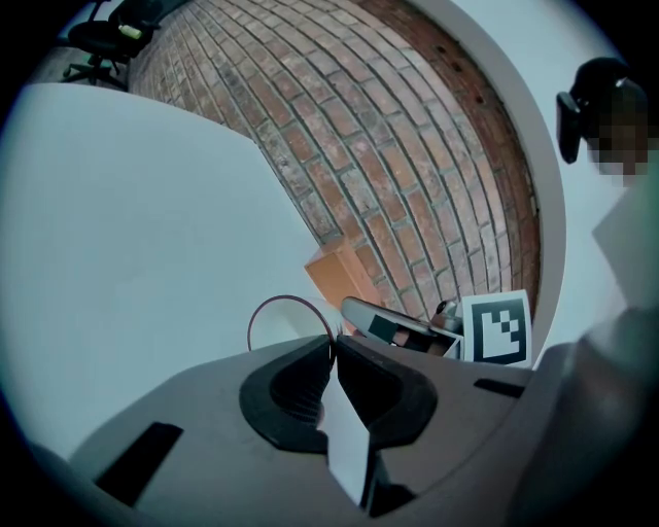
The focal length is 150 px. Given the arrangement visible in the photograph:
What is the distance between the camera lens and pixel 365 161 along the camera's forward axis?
31.8cm

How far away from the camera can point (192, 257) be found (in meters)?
0.11

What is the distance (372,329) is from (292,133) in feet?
1.43

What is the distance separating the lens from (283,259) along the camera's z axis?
0.764ft

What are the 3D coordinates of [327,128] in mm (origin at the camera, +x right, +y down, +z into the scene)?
(-8, -310, 299)

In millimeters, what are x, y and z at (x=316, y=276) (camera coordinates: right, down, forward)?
(-27, 29, 278)

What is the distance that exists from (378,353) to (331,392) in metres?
0.17

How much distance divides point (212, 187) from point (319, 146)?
26.8 centimetres

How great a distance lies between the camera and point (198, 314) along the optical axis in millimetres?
94

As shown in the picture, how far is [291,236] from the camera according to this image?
0.29 meters

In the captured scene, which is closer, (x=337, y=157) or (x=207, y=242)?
(x=207, y=242)

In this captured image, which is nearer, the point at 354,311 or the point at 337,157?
the point at 354,311

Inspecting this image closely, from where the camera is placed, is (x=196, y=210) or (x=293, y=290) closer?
(x=196, y=210)

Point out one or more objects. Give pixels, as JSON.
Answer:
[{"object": "cup", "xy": [288, 323]}]

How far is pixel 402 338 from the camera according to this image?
0.403 feet

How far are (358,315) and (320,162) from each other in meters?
0.34

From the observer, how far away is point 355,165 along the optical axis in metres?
0.32

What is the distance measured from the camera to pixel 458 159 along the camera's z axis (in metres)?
0.28
